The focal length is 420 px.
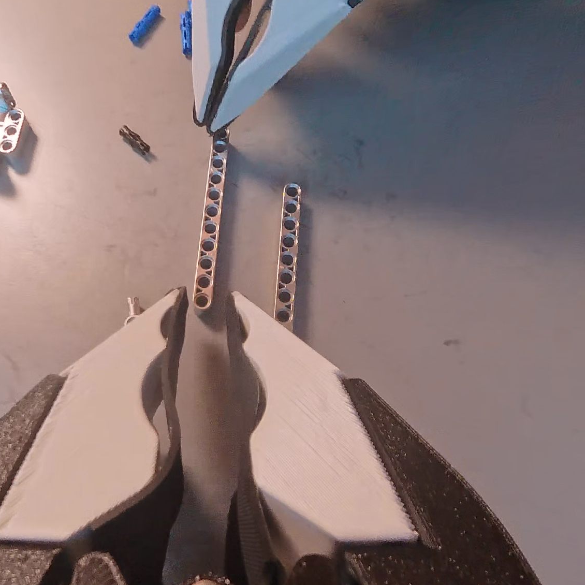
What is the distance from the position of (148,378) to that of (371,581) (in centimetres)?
5.9

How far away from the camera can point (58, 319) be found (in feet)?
0.492

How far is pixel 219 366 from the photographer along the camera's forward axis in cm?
15.5

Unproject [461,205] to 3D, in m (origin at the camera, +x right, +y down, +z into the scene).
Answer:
(0.070, -0.035, 0.206)

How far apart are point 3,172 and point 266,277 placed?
0.126 meters

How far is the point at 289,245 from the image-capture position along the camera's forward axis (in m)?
0.181

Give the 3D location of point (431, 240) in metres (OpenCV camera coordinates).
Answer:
(0.056, -0.020, 0.196)

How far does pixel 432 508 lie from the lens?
0.070 m

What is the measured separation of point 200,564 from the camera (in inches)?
4.97

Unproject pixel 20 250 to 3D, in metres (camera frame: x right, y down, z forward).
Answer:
(-0.113, -0.017, 0.158)

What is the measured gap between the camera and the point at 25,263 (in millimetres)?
157

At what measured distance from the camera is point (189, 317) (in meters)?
0.161

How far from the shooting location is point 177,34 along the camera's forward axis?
0.220m

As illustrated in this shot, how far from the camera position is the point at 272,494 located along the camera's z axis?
0.221ft
